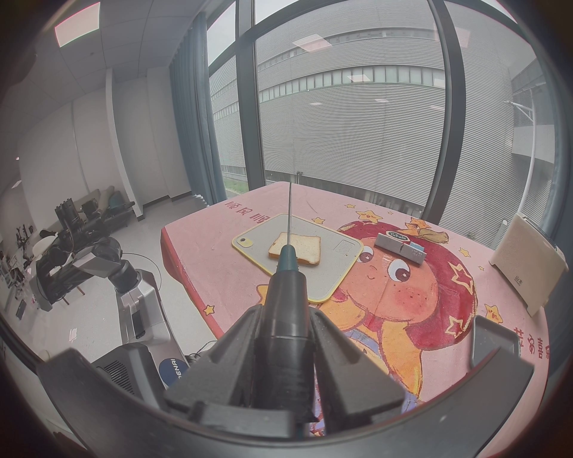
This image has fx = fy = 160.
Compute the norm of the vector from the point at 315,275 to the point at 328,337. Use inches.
Best guess: 8.3 inches.
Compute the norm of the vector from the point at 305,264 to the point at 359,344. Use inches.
Best guess: 6.4 inches.
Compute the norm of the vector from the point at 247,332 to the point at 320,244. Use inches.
Best guess: 11.5 inches.
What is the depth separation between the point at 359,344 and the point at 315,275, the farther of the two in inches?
Estimated 4.1 inches.
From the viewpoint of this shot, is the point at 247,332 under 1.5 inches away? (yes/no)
no
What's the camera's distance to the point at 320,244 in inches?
About 13.4 inches from the camera.
